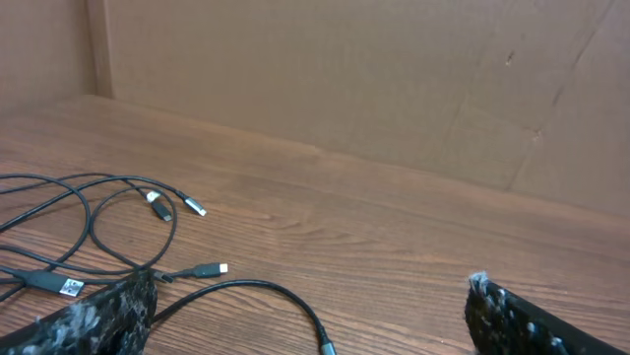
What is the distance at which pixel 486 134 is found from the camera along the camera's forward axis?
0.577 m

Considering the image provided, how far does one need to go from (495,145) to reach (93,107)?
76.1 centimetres

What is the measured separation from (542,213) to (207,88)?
65.7 cm

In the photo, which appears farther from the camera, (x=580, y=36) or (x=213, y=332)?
(x=580, y=36)

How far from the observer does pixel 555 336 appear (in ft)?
0.204

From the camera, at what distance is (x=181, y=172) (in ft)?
1.531

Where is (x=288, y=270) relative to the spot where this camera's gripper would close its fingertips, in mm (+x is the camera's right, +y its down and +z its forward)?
(-28, 63, 240)

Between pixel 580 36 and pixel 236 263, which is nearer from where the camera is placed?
pixel 236 263

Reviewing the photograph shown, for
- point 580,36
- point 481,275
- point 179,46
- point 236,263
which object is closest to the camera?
point 236,263

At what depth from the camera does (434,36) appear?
0.522 metres

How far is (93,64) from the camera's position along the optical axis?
2.118 feet

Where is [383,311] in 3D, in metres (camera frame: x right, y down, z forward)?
(0.066, 0.130, 0.312)

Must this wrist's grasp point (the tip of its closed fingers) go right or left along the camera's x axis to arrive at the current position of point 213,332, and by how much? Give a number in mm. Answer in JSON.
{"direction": "left", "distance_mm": 84}

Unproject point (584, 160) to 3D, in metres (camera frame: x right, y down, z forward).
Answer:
(0.482, -0.032, 0.569)

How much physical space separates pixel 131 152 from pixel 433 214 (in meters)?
0.473

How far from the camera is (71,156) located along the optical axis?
453 millimetres

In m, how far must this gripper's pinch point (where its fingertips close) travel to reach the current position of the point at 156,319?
0.225

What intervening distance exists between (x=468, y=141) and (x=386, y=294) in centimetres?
37.9

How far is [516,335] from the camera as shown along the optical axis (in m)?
0.073

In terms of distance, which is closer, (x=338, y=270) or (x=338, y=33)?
(x=338, y=270)

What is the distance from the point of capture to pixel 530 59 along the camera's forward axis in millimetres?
514

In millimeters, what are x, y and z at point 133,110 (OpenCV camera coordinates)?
(-364, -133, 632)

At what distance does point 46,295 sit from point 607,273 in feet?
2.111

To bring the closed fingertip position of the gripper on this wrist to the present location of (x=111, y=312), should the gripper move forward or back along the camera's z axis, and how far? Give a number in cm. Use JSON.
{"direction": "back", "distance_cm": 2.0}

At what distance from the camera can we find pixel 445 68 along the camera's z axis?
0.540 m

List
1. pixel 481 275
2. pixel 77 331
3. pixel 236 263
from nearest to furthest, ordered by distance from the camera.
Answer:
pixel 77 331 → pixel 236 263 → pixel 481 275

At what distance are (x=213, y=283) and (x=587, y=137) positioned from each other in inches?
25.40
